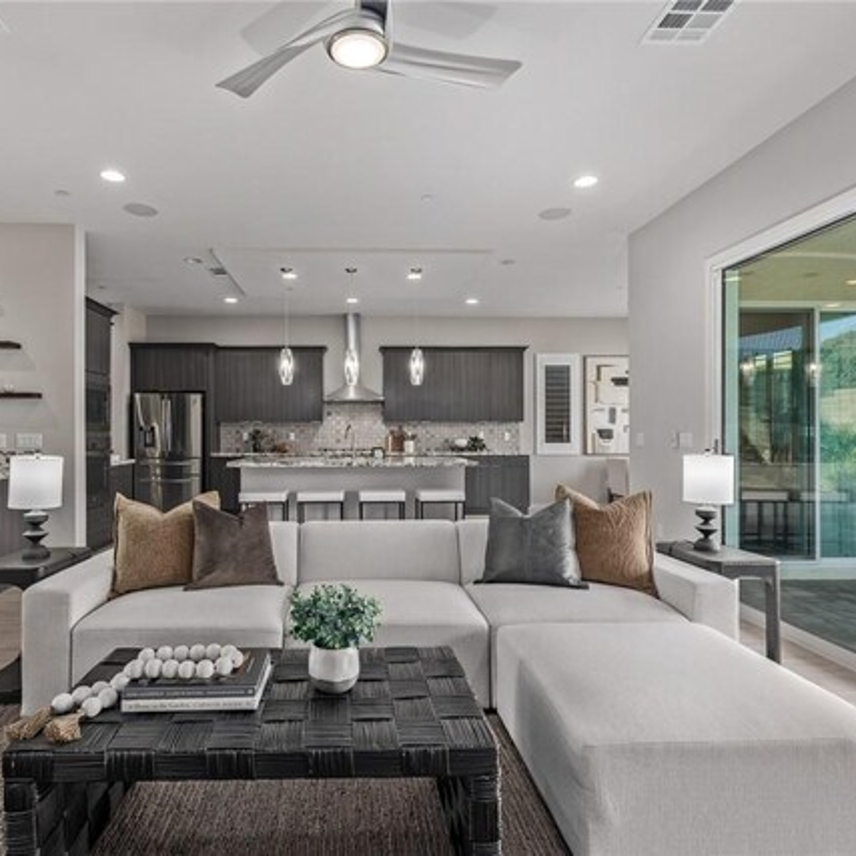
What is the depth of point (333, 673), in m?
1.889
